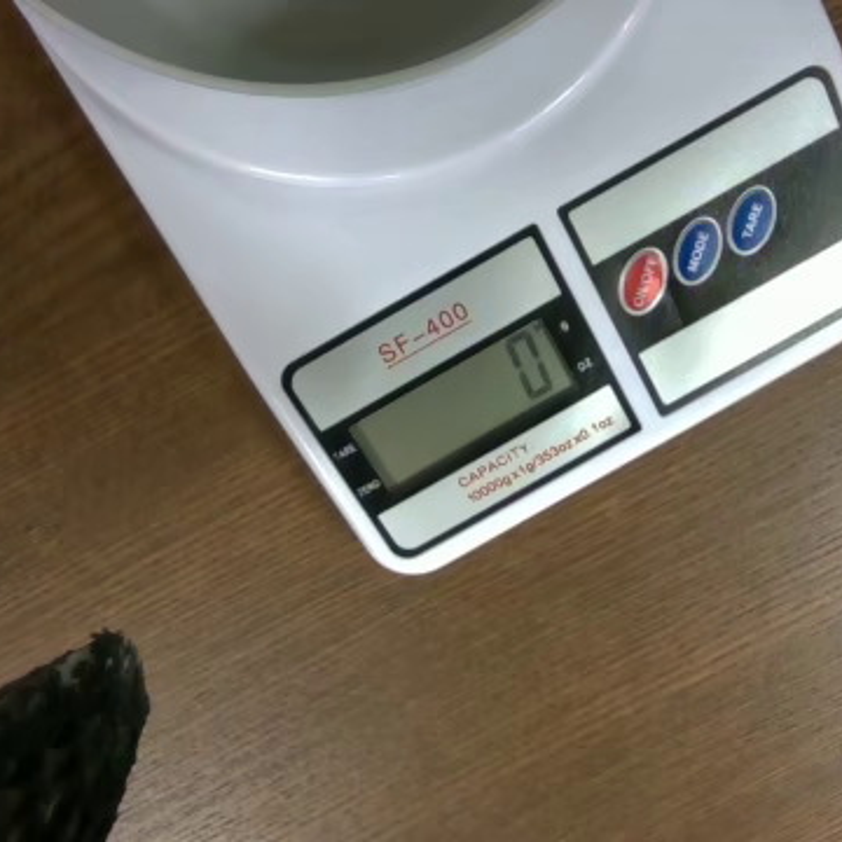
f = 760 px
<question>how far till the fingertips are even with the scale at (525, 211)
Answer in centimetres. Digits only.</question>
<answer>10.3</answer>
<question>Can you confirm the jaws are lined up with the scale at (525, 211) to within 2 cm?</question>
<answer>no</answer>
